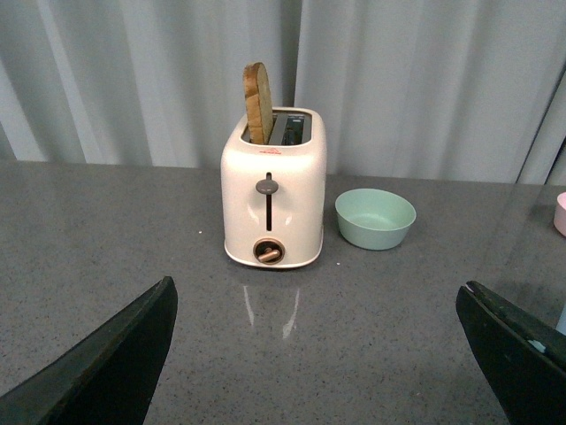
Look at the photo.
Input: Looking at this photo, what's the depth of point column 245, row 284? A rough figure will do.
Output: Somewhere near 45 cm.
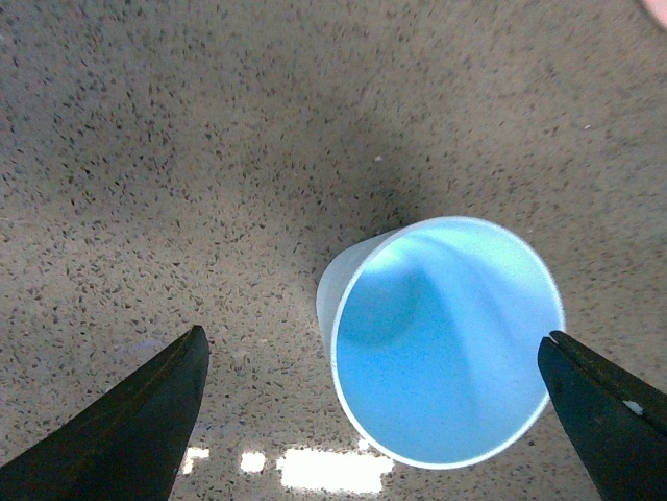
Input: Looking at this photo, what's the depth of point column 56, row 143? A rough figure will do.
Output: Somewhere near 17 cm.
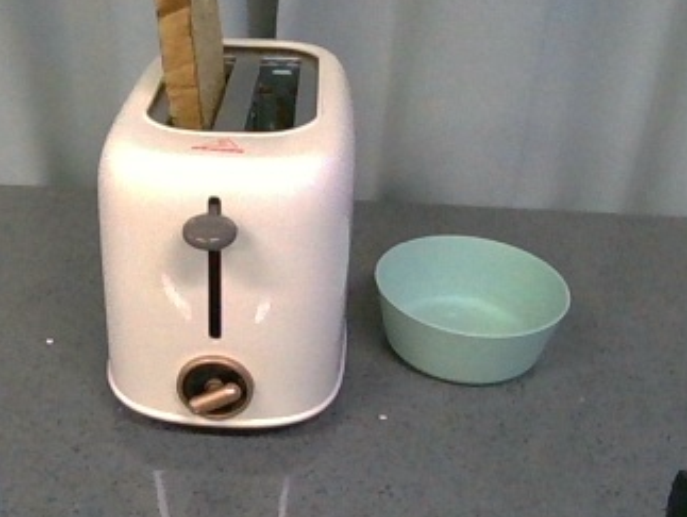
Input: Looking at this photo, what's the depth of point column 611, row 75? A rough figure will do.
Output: Somewhere near 71 cm.
